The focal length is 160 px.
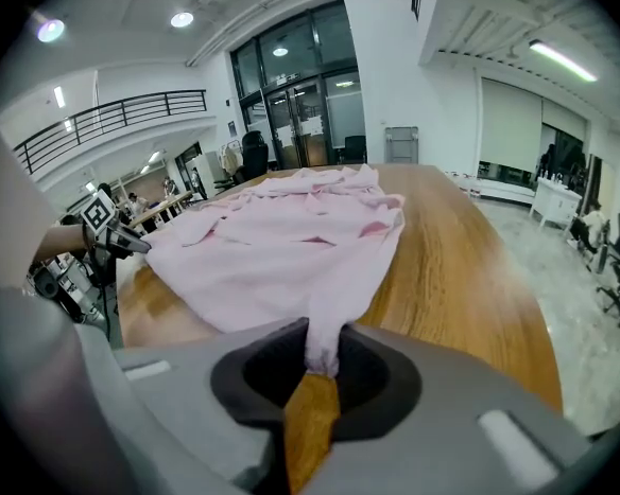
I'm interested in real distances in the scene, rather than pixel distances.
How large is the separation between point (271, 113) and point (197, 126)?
230.1 centimetres

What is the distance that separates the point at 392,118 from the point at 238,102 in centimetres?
430.9

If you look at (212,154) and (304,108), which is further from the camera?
(212,154)

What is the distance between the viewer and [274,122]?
3.686 meters

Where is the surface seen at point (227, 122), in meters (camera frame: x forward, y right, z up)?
(3.814, -2.573, 3.766)

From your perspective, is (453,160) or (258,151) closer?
(258,151)

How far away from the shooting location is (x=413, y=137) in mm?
2320

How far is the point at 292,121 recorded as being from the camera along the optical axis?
3.470 metres

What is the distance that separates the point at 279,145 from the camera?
13.306 feet

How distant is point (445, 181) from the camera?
0.371 meters

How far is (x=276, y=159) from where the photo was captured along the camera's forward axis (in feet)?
14.117

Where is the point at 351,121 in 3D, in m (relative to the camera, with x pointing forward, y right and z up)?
(2.979, 0.926, 2.897)

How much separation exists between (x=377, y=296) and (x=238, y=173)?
185.1cm

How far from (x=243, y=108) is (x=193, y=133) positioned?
1.880m

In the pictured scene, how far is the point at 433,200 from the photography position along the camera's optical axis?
10.90 inches

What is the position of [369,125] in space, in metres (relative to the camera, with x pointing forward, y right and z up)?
(2.633, 1.201, 2.506)

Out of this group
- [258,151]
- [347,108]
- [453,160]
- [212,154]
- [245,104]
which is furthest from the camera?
[212,154]

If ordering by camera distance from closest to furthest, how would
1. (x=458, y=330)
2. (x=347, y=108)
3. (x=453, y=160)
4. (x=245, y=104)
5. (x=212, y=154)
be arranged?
1. (x=458, y=330)
2. (x=453, y=160)
3. (x=347, y=108)
4. (x=245, y=104)
5. (x=212, y=154)

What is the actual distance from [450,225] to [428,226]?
0.041 meters

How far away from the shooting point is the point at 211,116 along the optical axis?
3.736m

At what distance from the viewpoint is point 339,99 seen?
2.786 meters

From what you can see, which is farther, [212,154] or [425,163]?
[212,154]

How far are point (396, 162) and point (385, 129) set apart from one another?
2.320 feet
